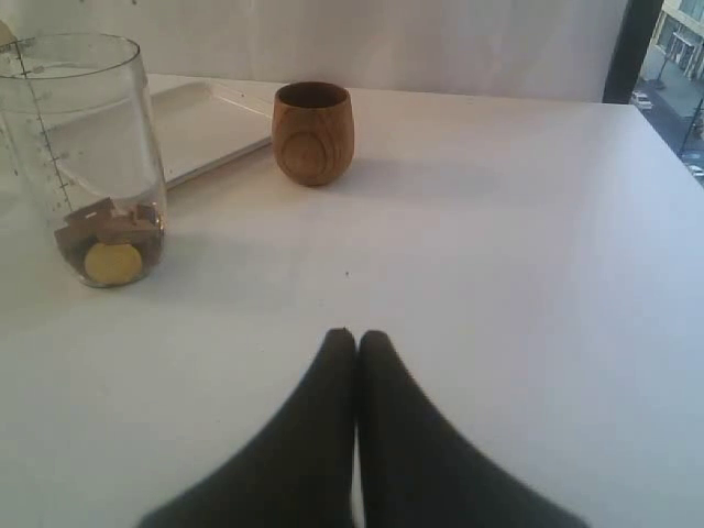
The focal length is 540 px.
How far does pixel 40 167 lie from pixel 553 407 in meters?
0.319

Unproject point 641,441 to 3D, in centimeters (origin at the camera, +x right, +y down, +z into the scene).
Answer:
(15.2, 10.5, 28.5)

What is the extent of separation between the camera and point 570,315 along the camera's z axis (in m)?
0.364

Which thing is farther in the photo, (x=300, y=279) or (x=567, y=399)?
(x=300, y=279)

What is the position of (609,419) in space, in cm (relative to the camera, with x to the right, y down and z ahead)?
(14.0, 9.7, 29.6)

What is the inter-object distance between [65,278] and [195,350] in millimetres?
127

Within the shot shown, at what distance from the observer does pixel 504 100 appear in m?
0.686

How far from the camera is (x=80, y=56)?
345 millimetres

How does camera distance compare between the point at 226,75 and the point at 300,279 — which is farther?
the point at 226,75

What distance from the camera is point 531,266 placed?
15.98 inches

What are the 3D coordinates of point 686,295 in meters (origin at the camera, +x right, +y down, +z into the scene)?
(0.235, 0.039, 0.382)

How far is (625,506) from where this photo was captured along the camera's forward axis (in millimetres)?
257

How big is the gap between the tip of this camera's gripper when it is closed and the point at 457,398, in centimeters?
20.3

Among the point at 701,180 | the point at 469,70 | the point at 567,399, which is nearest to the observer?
the point at 567,399

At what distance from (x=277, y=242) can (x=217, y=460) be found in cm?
18.8

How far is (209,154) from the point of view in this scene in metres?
0.545

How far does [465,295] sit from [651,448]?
140 millimetres

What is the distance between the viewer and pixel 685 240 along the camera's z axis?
43.7 centimetres

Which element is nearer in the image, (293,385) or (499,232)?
(293,385)

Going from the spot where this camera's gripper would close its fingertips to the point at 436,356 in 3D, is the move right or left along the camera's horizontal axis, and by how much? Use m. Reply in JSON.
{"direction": "right", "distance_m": 0.051}

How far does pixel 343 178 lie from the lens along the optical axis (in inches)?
20.25

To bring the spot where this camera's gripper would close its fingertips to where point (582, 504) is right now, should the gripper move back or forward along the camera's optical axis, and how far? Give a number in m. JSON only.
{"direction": "forward", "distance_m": 0.137}

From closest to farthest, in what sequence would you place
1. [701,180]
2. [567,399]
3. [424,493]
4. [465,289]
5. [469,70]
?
[424,493]
[567,399]
[465,289]
[701,180]
[469,70]

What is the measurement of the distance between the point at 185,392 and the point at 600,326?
0.261 m

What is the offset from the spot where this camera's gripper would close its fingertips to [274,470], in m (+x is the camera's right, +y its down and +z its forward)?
(-0.011, -0.006, -0.053)

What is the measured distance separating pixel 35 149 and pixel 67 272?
0.119 meters

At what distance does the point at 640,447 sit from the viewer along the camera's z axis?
0.283 meters
